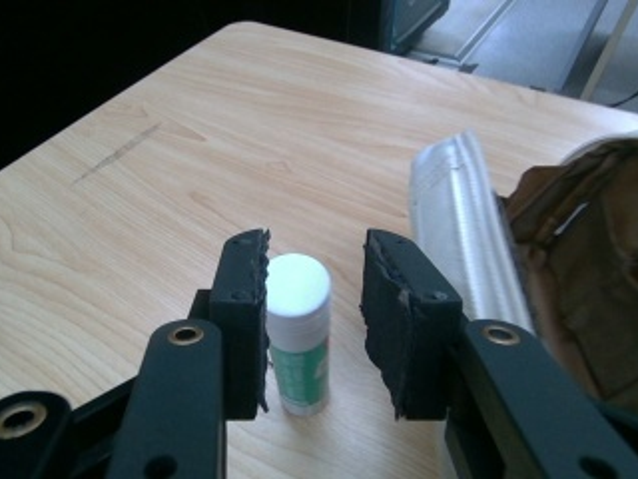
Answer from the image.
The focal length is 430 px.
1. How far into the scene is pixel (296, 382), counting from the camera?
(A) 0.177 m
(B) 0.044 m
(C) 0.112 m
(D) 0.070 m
(A)
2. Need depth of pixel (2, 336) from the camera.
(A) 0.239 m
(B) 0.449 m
(A)
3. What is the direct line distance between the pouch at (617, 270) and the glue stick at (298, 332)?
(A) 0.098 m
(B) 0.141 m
(B)
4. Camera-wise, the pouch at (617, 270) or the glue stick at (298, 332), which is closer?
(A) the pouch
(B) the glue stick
(B)
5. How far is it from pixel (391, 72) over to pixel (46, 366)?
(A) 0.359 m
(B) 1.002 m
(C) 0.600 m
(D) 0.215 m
(A)
